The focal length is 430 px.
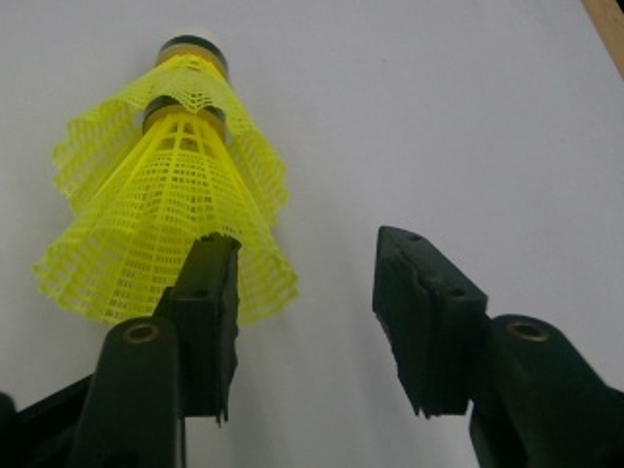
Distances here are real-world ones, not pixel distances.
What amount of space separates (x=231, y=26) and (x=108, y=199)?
13.4 cm

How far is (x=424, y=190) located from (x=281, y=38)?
9.8 centimetres

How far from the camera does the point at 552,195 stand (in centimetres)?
24.0

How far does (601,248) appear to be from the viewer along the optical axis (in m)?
0.242

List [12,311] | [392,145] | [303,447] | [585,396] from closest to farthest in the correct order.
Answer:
[585,396], [12,311], [303,447], [392,145]

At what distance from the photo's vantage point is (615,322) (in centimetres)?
22.7

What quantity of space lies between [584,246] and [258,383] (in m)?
0.192

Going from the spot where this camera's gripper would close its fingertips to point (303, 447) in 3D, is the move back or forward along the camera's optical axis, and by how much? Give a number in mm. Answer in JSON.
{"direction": "forward", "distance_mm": 29}

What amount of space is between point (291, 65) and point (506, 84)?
0.137 metres

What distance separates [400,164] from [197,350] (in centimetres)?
15.5

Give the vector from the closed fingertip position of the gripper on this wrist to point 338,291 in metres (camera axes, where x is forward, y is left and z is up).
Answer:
(0.054, -0.012, -0.016)

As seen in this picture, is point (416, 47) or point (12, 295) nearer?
point (12, 295)

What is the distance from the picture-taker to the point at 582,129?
10.74 inches

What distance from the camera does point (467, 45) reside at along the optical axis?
10.04 inches

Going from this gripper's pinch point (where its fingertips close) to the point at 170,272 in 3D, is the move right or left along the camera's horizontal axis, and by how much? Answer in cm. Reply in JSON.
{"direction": "left", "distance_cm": 3.1}

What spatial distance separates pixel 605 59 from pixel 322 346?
301 millimetres

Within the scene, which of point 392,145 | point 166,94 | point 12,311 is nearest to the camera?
point 166,94

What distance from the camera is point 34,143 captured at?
0.446 ft

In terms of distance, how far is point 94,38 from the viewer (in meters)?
0.159

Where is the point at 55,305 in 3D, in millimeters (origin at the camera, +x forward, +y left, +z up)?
(123, 79, -22)

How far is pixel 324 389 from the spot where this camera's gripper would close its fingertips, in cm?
6.3

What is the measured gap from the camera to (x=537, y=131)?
25.5cm

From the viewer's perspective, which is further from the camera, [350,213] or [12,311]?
[350,213]

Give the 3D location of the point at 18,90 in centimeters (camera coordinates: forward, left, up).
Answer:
(14.0, 10.4, 5.1)

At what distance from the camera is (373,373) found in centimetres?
16.2

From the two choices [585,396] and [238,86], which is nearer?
[585,396]

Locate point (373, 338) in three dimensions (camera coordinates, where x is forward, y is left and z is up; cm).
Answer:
(16.7, -2.3, -4.0)
